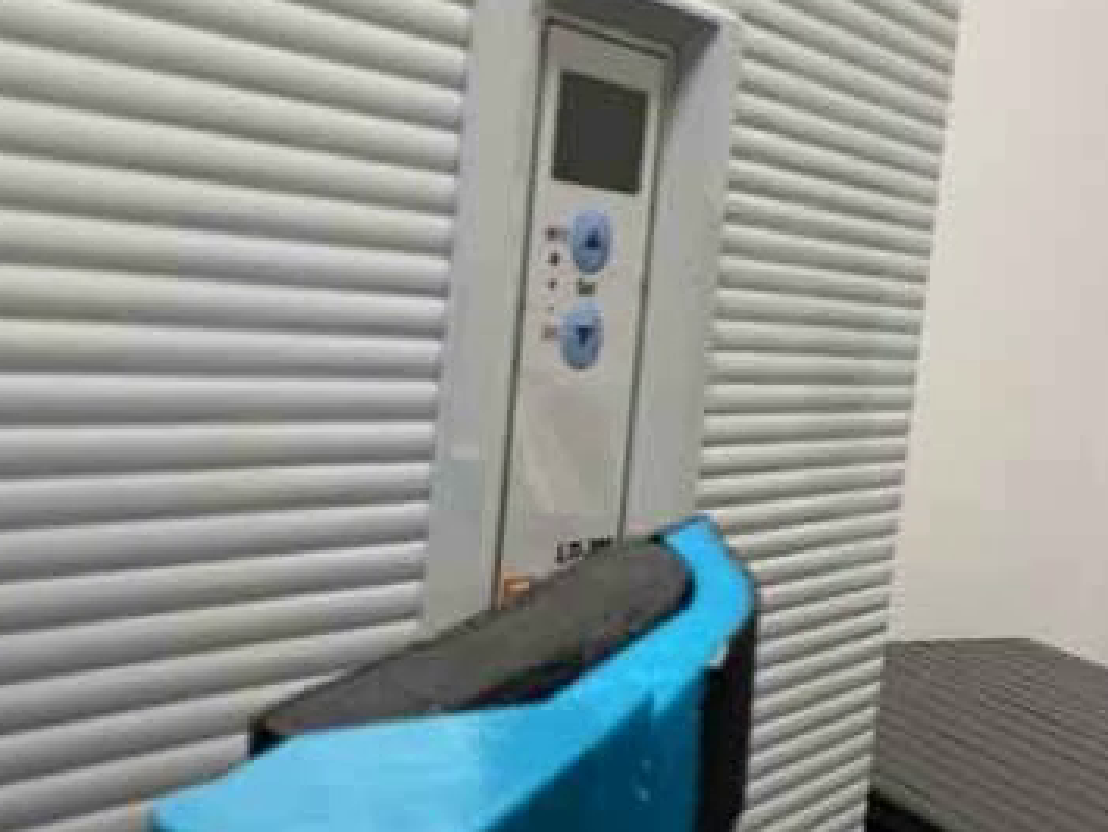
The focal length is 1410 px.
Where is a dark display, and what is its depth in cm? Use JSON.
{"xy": [602, 120], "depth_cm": 27.7}
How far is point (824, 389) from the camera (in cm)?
35.3
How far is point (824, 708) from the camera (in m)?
0.37
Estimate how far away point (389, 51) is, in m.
0.23
